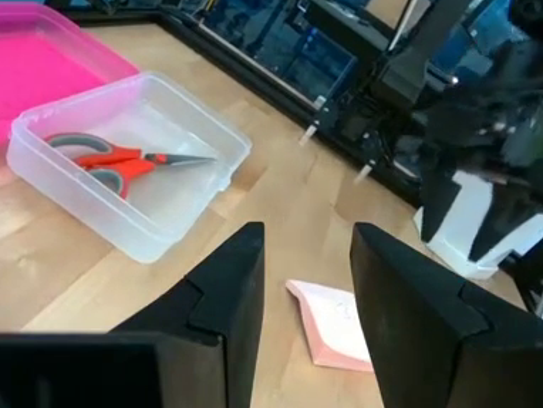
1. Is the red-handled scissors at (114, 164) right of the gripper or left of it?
left
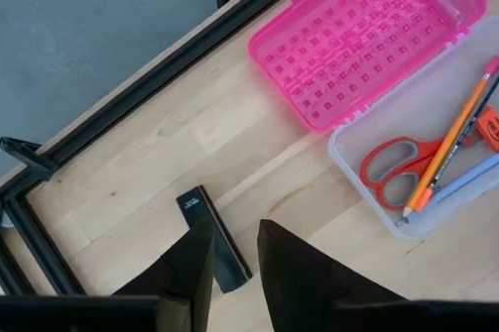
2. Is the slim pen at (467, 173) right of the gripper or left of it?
right
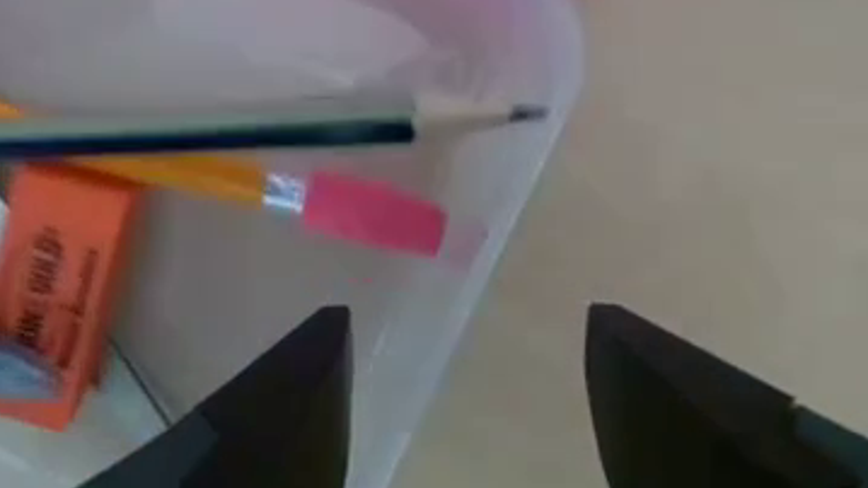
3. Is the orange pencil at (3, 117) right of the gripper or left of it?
left
